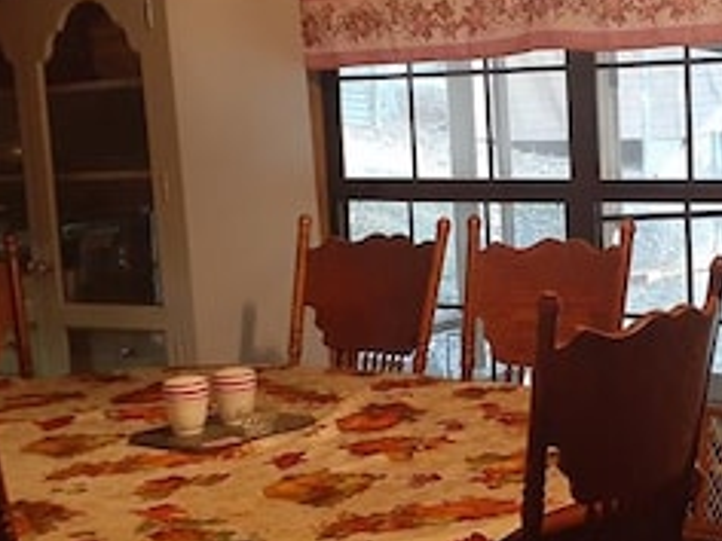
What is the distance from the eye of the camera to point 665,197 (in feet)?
10.2

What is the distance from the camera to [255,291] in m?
3.50

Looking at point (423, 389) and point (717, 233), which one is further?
point (717, 233)

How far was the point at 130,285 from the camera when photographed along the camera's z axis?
360 cm

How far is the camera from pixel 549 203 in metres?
3.31

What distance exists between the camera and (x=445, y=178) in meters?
3.53

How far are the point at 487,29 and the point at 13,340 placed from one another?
125 cm

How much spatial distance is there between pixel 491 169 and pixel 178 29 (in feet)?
2.70

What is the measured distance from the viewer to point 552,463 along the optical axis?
198 cm

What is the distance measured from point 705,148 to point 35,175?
175cm

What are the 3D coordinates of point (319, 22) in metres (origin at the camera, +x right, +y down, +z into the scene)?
(-0.10, -0.62, 3.46)

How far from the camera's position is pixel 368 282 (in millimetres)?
2918

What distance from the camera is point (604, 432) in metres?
1.70

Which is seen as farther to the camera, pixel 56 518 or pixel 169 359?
pixel 169 359

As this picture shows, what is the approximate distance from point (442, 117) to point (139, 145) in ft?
2.47

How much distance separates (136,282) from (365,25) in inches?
34.5

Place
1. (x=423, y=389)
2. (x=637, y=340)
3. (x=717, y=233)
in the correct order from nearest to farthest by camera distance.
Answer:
(x=637, y=340) → (x=423, y=389) → (x=717, y=233)

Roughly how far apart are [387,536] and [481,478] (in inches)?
10.6

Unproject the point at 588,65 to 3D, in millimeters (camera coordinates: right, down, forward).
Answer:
(529, -478, 3158)

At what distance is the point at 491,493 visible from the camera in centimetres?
183

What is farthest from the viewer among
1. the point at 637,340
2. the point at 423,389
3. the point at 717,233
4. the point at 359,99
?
the point at 359,99

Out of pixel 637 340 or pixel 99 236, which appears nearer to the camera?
pixel 637 340

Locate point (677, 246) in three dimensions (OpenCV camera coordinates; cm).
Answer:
(73, -5, 312)
